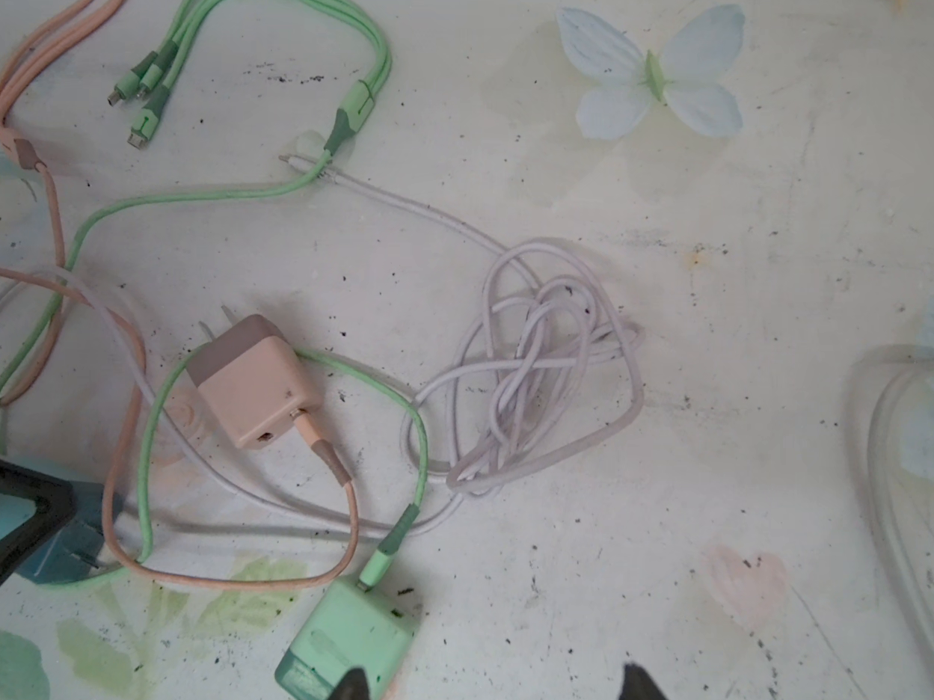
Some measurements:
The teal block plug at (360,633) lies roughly 13 centimeters from the fingertips.
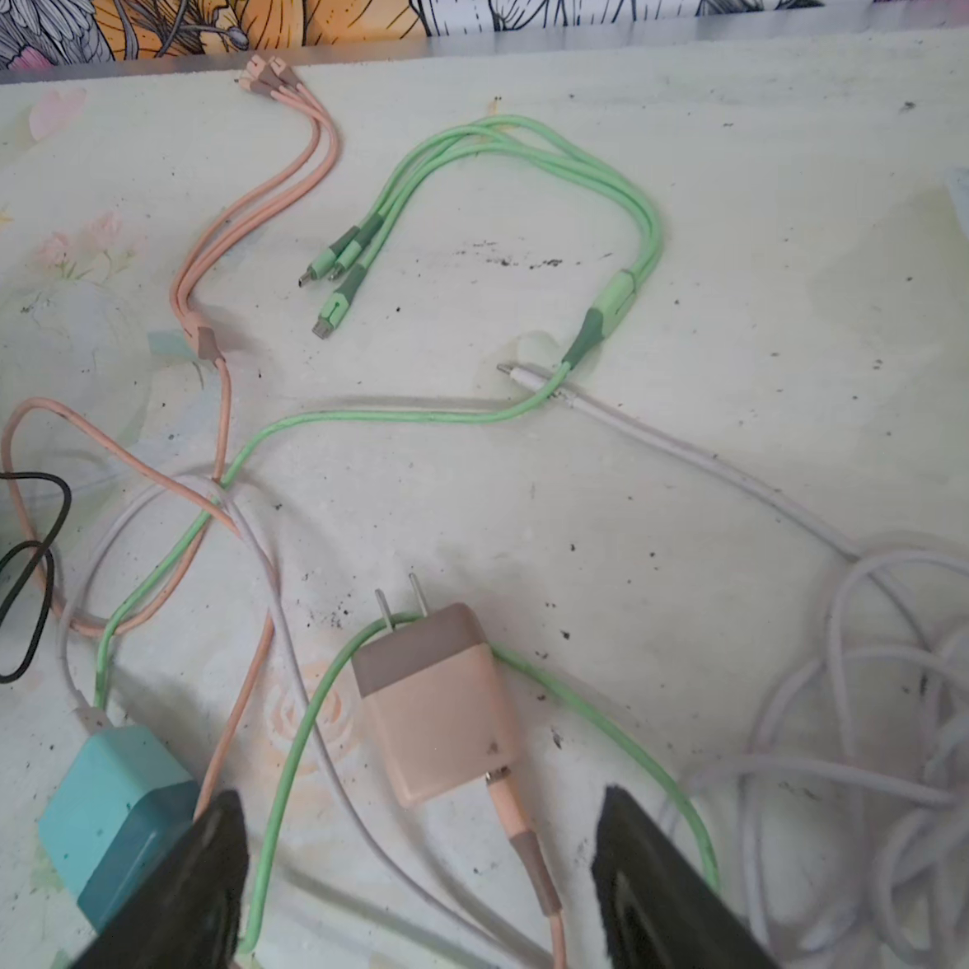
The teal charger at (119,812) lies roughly 13 centimeters from the fingertips.
